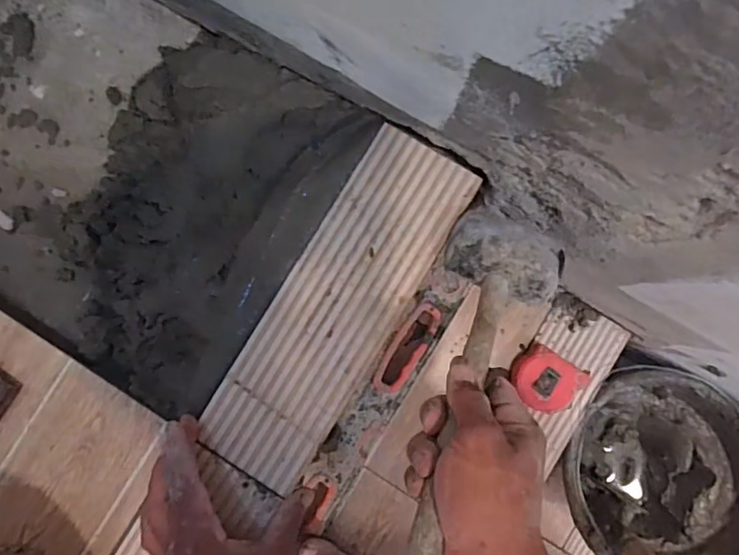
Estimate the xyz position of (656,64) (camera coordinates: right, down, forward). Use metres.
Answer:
(0.111, -0.082, 0.205)

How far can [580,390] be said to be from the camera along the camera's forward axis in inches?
25.98

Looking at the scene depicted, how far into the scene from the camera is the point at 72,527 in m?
0.455

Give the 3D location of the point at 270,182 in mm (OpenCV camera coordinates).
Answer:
(-91, -87, 490)

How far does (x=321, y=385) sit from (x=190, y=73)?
306 mm

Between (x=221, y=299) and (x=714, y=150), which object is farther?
(x=221, y=299)

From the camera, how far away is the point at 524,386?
0.634 meters

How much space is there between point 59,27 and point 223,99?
0.199 metres

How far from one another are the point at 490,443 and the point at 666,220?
0.171 meters

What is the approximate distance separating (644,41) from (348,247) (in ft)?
0.978

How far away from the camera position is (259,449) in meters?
0.455

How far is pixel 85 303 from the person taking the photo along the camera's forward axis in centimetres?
51.0

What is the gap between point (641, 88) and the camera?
22.3 cm

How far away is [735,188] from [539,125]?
10.3 centimetres

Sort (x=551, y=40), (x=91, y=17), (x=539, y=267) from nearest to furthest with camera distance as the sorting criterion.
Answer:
1. (x=551, y=40)
2. (x=539, y=267)
3. (x=91, y=17)

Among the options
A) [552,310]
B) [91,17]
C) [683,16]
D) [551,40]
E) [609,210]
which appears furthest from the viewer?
[552,310]

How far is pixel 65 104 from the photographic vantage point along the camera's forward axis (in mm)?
522

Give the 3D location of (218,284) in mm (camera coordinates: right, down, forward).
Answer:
(-134, 6, 475)

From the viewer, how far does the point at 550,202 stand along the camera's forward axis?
0.414 meters

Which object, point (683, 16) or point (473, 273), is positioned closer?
point (683, 16)

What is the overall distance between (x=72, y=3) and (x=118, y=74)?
0.087m

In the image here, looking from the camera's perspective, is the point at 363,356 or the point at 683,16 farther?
the point at 363,356

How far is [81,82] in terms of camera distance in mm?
523
